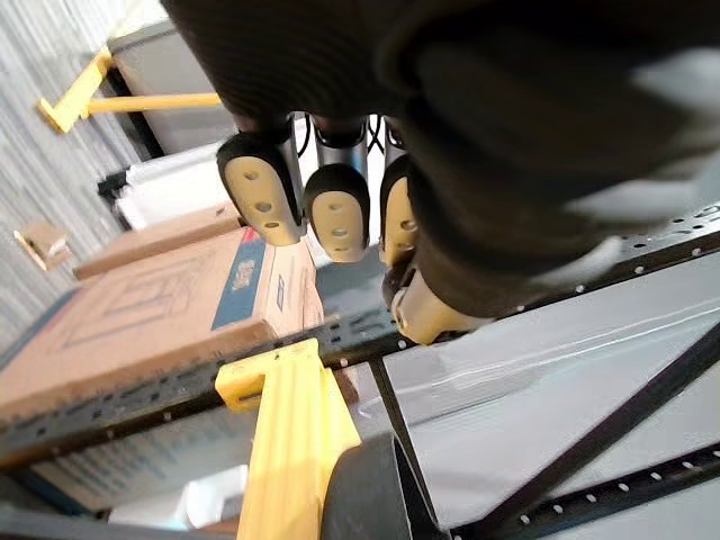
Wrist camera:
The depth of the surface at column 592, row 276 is 6.7 cm.
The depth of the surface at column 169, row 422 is 30.4 cm.
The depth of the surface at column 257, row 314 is 51.6 cm.
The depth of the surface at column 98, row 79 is 119.5 cm.
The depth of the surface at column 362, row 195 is 10.8 cm.
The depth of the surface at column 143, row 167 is 114.6 cm.
